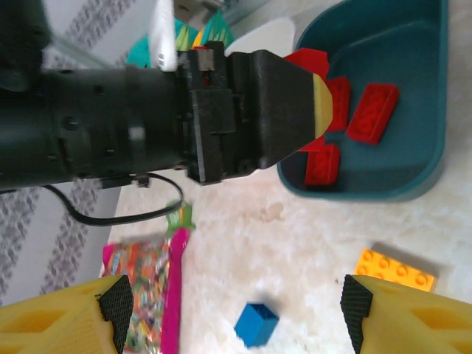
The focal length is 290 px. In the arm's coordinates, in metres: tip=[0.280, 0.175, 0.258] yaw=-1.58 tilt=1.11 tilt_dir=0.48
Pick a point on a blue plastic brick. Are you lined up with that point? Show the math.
Blue plastic brick: at (258, 321)
Spot straight below the gripper: (428, 308)
Offset right in the image ≈ -0.169 m
Offset up in the image ≈ -0.009 m
Image right, in the arm's axes = (cos(yaw), sin(yaw)) = (cos(-1.58), sin(-1.58)) = (-0.009, -1.000)
Image up, in the arm's axes = (-sin(yaw), cos(yaw)) = (1.000, -0.009)
Move = offset right × image right + offset up × image up = -0.169 × (-0.009, -1.000) + (-0.009) × (1.000, -0.009) = (-0.007, 0.169) m
New position = tip + move = (0.280, 0.175) + (-0.007, 0.169) = (0.273, 0.344) m
Distance to move = √((-0.007)² + 0.169²) = 0.169 m
Lined up (within 0.02 m)? 0.169 ≥ 0.02, so no
